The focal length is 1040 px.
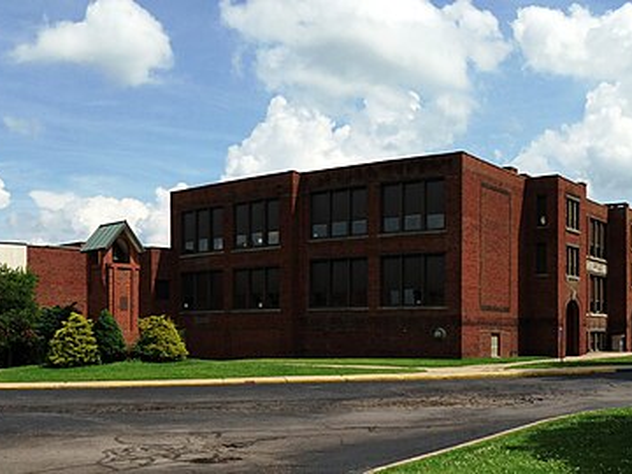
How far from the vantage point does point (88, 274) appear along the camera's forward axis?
57.5 metres

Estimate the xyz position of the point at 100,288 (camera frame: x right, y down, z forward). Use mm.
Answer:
(-11483, 2775, 55087)

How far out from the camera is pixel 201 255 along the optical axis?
6598 centimetres

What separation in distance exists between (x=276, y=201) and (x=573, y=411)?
39112 millimetres

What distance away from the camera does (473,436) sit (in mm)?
18966

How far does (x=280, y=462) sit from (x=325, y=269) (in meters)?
44.2

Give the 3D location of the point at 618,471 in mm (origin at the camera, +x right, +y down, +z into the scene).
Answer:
(3830, 2980, 13707)

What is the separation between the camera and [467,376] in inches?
1613

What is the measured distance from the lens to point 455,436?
19.0 metres

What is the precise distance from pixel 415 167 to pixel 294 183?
7948 millimetres

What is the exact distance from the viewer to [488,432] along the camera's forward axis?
19504mm

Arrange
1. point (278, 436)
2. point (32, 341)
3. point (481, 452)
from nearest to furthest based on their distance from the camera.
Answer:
point (481, 452), point (278, 436), point (32, 341)

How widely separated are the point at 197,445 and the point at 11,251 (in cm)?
3995

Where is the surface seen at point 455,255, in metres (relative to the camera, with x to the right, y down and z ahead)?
(7.12, 0.95, 54.54)

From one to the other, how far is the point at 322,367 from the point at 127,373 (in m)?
8.21

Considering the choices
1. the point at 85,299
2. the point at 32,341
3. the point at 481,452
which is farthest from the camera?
the point at 85,299

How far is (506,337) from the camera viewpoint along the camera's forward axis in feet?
194

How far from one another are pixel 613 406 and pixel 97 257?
35.9 metres

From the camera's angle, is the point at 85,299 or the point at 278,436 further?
the point at 85,299

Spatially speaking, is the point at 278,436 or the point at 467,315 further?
the point at 467,315

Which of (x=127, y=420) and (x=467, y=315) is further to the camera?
(x=467, y=315)

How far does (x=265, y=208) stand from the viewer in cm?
6241

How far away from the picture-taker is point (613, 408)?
24337mm
